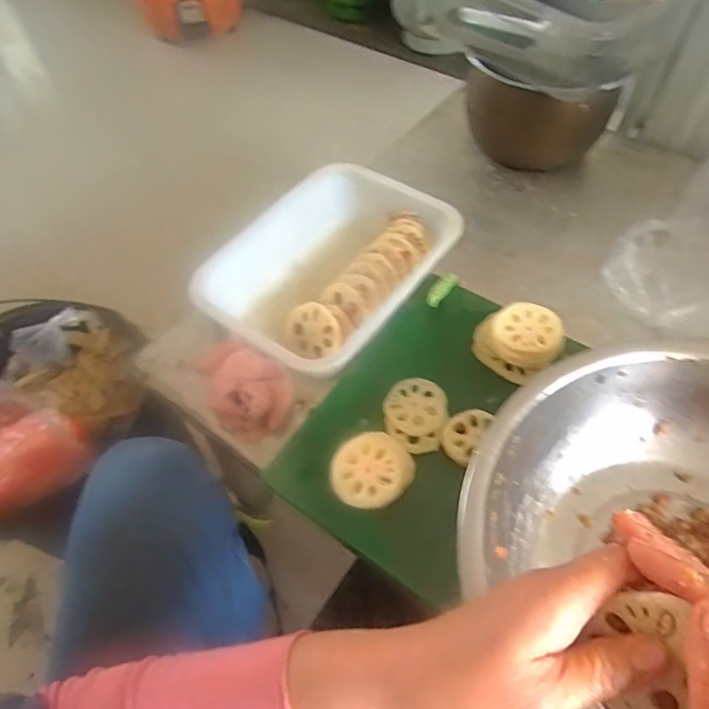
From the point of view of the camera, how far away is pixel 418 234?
2.083ft

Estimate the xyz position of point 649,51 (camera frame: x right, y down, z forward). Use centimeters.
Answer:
(39.6, -40.7, 71.3)

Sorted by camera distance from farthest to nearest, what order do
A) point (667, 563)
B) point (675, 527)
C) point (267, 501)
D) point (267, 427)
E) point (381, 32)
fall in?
point (381, 32)
point (267, 501)
point (267, 427)
point (675, 527)
point (667, 563)

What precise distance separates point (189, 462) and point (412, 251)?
1.118ft

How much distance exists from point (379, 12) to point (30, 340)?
1.613 m

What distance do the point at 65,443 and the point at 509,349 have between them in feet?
1.725

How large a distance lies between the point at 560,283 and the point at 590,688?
1.635 ft

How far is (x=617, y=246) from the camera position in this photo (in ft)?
2.133

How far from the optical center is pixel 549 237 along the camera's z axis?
68.1 centimetres

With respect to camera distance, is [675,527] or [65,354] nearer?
[675,527]

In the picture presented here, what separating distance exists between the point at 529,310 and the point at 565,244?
183 millimetres

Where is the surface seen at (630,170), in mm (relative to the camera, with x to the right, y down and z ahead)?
(409, -272, 785)

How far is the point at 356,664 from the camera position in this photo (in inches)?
9.72

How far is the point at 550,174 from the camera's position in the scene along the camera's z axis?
79.1cm

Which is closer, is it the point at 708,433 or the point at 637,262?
the point at 708,433

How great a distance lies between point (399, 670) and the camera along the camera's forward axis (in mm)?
233

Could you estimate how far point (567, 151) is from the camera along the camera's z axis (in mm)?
744

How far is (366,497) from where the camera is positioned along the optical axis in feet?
1.540

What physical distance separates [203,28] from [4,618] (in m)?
1.831

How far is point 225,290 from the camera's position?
0.602m

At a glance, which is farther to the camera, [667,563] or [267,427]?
[267,427]

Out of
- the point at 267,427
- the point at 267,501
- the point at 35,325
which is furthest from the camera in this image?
the point at 267,501

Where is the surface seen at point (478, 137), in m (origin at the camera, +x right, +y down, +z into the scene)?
(0.189, -0.331, 0.809)
